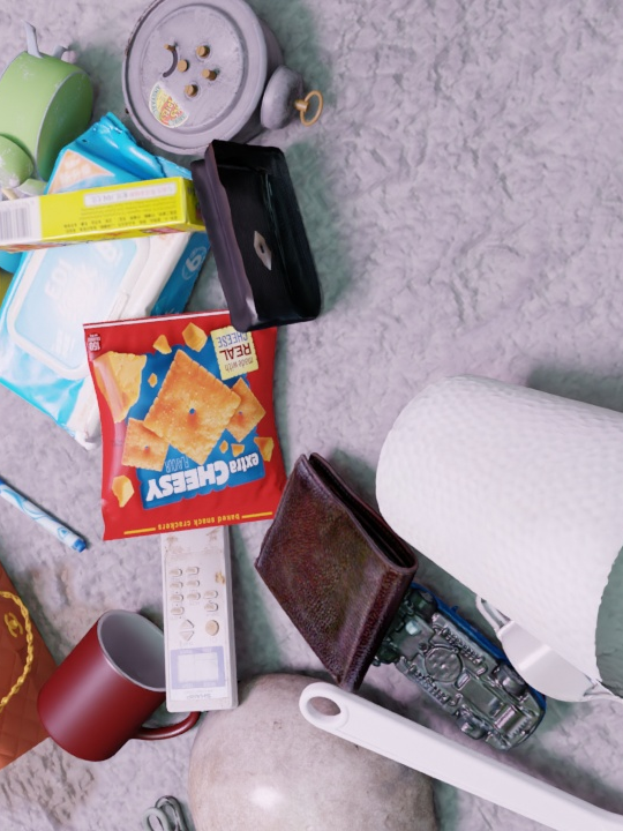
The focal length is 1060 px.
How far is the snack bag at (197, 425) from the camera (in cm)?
69.8
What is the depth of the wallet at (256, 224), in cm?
65.8
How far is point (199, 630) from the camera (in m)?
0.724
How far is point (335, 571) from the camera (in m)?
0.651
